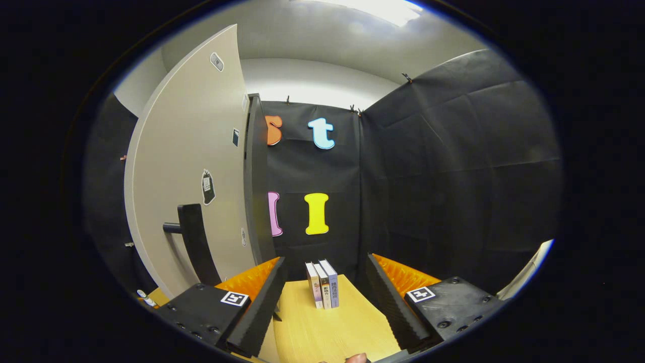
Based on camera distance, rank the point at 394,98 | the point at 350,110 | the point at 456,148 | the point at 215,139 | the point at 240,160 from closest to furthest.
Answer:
the point at 215,139
the point at 240,160
the point at 456,148
the point at 394,98
the point at 350,110

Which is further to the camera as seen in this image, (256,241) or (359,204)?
(359,204)

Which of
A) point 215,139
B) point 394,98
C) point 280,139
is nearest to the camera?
point 215,139

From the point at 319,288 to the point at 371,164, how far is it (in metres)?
0.971

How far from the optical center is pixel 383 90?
60.04 inches

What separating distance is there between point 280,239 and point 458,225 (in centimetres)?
103.3

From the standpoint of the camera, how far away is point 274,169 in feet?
3.427

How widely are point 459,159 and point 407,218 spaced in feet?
1.481

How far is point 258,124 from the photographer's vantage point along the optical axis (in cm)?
48.8

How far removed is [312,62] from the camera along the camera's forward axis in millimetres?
1230

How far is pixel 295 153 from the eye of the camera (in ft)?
3.610

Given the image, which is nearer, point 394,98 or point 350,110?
point 394,98

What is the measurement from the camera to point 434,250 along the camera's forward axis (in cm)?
57.1

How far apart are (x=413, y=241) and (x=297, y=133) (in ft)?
3.587

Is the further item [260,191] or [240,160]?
[260,191]

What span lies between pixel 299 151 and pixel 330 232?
705 millimetres

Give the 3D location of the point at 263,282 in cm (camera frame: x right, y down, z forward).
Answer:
(-4.3, 7.9, 9.1)

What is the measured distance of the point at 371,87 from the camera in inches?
57.63

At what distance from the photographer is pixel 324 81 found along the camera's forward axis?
4.210 feet

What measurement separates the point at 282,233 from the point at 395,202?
765 millimetres

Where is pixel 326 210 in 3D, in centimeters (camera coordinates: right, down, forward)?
(2.5, 20.4, 114.9)

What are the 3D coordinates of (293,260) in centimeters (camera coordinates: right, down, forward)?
(-21.4, 61.0, 103.5)

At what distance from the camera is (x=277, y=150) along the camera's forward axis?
3.473 feet
